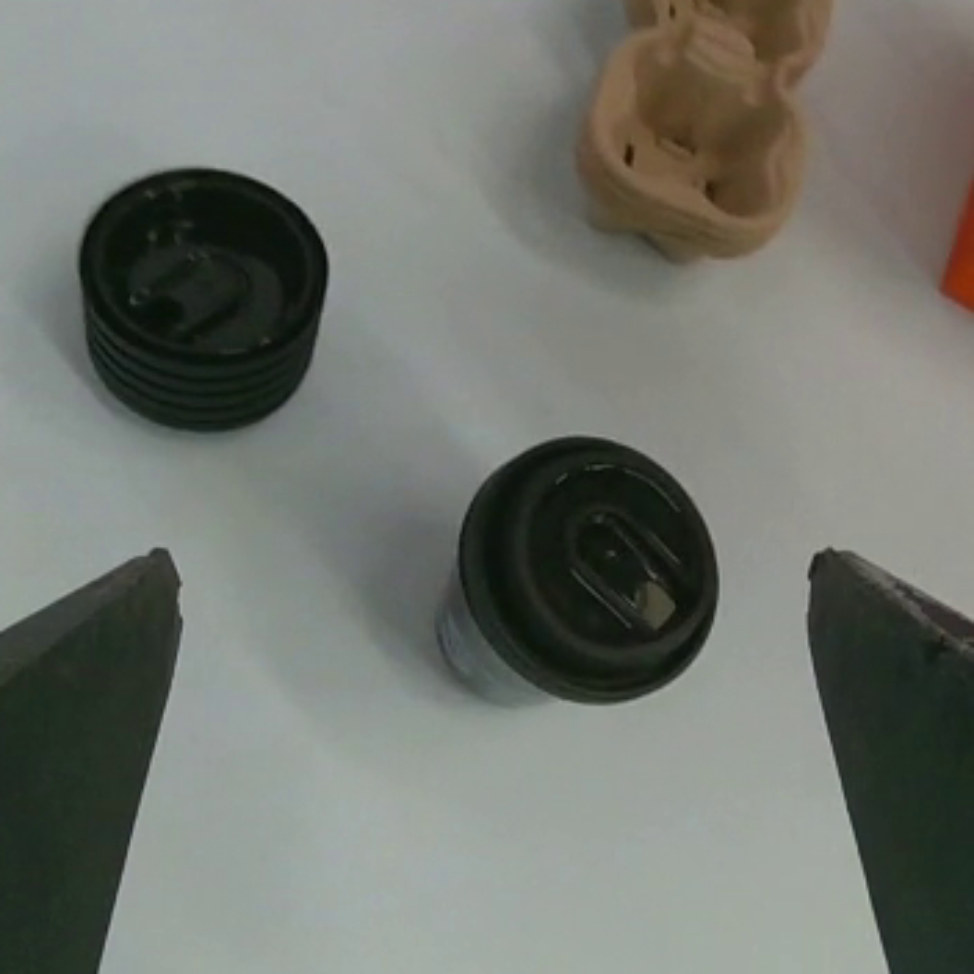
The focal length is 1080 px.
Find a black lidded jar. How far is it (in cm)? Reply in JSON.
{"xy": [493, 585], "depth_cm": 33.7}
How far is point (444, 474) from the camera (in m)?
0.46
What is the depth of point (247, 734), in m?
0.40
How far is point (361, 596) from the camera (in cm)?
43.1
